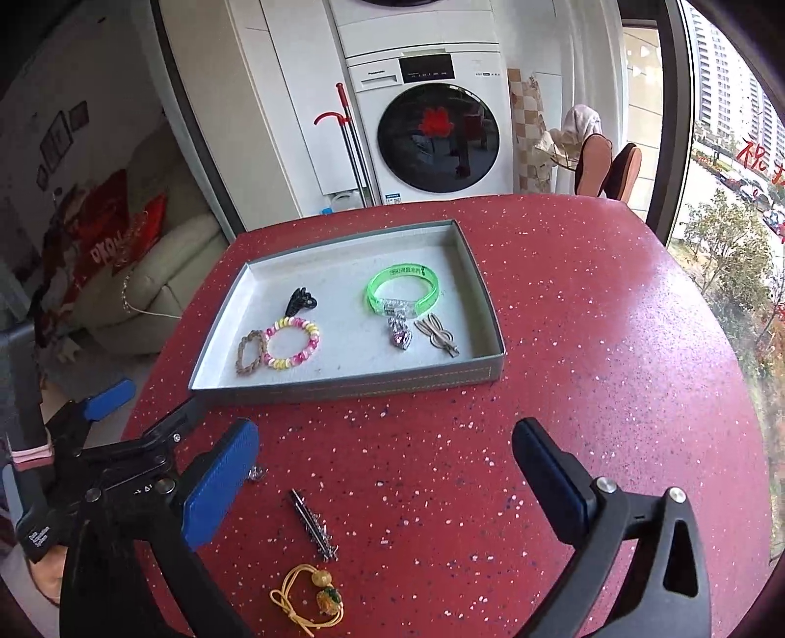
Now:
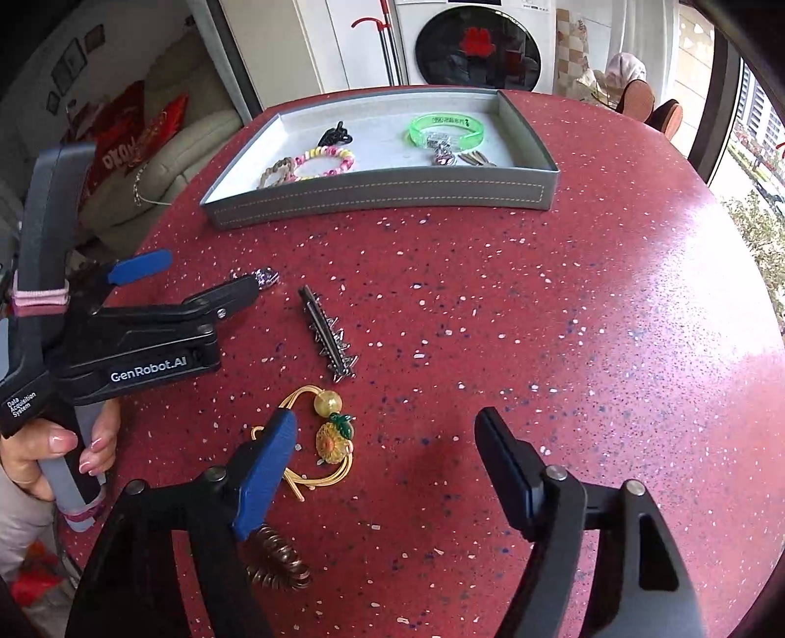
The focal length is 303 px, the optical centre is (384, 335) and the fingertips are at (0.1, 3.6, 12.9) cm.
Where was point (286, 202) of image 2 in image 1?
[265, 395]
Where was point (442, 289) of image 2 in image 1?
[400, 486]
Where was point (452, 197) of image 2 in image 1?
[407, 388]
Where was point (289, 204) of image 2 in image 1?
[268, 396]
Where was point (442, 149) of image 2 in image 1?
[397, 325]
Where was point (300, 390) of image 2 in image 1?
[299, 568]
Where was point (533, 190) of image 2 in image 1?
[481, 372]
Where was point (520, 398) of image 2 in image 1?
[462, 566]
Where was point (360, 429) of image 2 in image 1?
[346, 593]
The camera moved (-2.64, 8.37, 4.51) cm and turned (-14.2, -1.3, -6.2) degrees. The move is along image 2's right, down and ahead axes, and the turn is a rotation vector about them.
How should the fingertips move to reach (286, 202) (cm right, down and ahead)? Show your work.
In image 1: (265, 395)
Lens distortion: too large to triangulate
Depth by eye ≈ 21.1 cm
Right of the camera ≈ -7.6 cm
Down from the camera ≈ -10.3 cm
From the fingertips = (right, down, depth) − fingertips = (-7.6, -10.3, 21.1) − (0.1, 3.6, 12.9) = (-7.7, -13.9, 8.2) cm
Between the fingers? no
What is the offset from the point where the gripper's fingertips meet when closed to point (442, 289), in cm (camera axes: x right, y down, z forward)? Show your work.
In image 1: (400, 486)
Lens distortion: too large to triangulate
Depth by eye ≈ 17.3 cm
Right of the camera = (x − centre x) × depth / focal length = (442 − 384) × 17.3 / 303 = 3.3 cm
Down from the camera = (y − centre y) × depth / focal length = (289 − 335) × 17.3 / 303 = -2.6 cm
From the fingertips = (right, down, depth) − fingertips = (3.3, -2.6, 17.3) − (0.1, 3.6, 12.9) = (3.2, -6.2, 4.4) cm
Between the fingers? no
